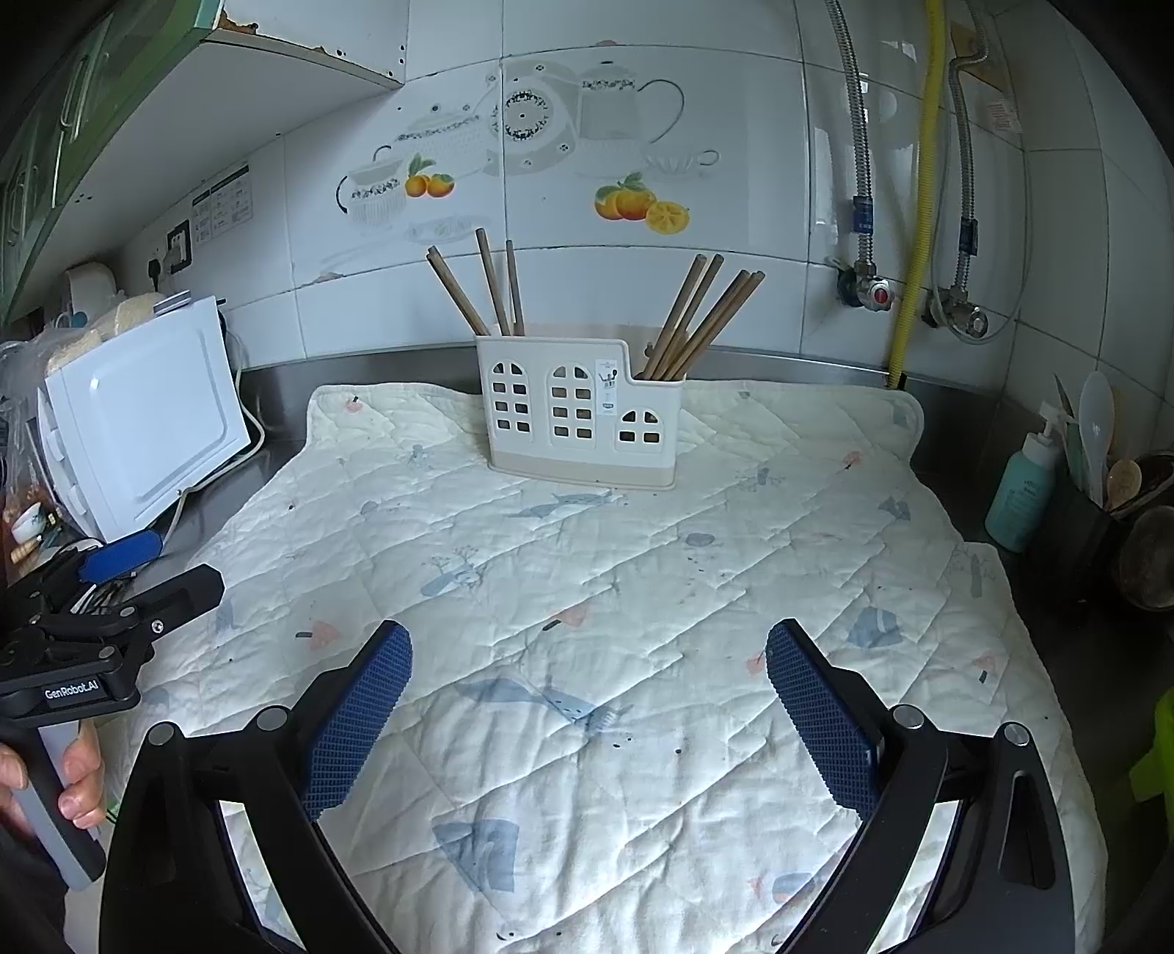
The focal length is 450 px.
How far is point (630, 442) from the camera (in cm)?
41.1
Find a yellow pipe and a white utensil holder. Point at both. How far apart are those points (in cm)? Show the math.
Yellow pipe: pixel (907, 299), depth ≈ 37.5 cm
White utensil holder: pixel (569, 415), depth ≈ 41.0 cm
Offset across the image ≈ 40.3 cm
Depth offset = 41.0 - 37.5 = 3.5 cm
Straight-line distance = sqrt(offset across the image^2 + depth offset^2) = sqrt(40.3^2 + 3.5^2) = 40.5 cm
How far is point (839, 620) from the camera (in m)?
0.27
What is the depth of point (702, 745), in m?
0.21
